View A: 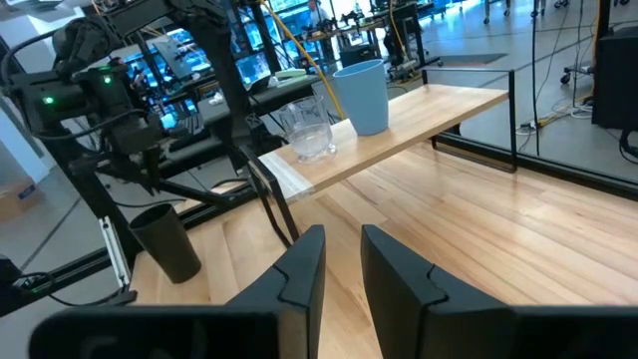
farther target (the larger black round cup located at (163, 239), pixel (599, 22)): Pixel (599, 22)
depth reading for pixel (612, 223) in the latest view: 412 millimeters
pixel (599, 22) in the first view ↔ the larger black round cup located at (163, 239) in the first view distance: 3090 millimeters
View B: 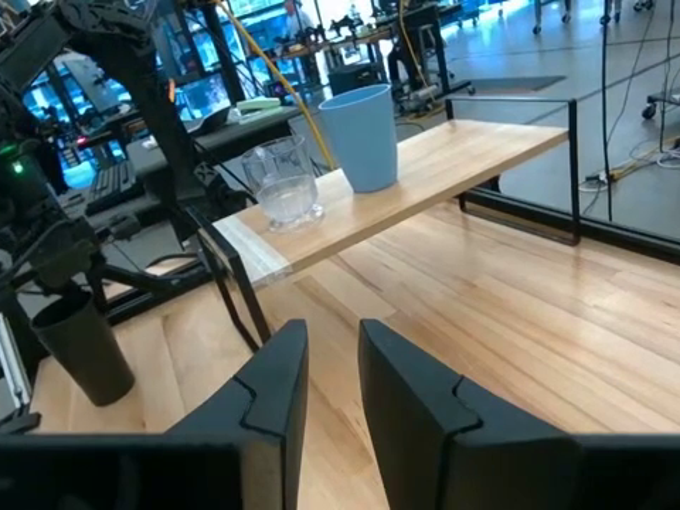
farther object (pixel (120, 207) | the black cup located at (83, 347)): Pixel (120, 207)
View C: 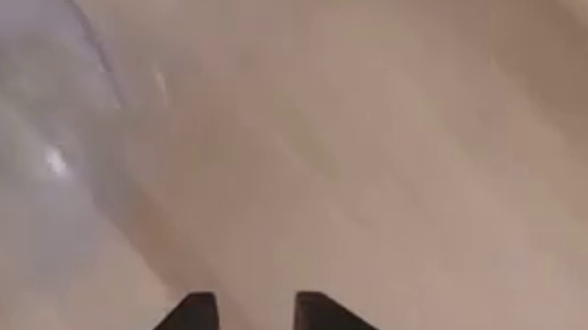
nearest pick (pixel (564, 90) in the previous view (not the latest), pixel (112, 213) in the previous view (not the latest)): Pixel (112, 213) in the previous view (not the latest)
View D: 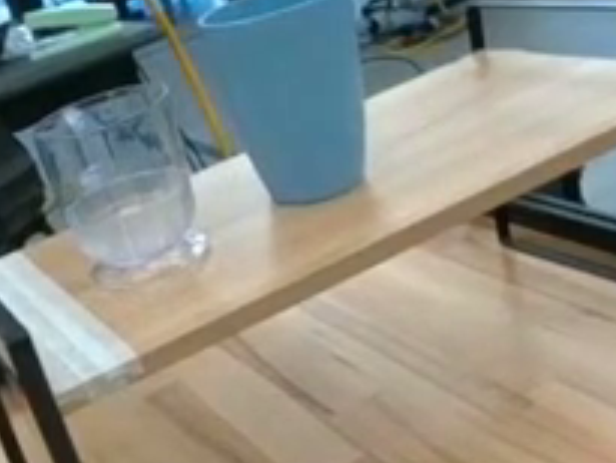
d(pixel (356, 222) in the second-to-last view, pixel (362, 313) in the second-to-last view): 29 millimeters
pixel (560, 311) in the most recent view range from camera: 667 millimeters
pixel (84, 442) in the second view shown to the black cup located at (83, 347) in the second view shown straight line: 575 millimeters
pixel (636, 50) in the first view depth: 1676 millimeters
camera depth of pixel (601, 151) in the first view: 1793 millimeters
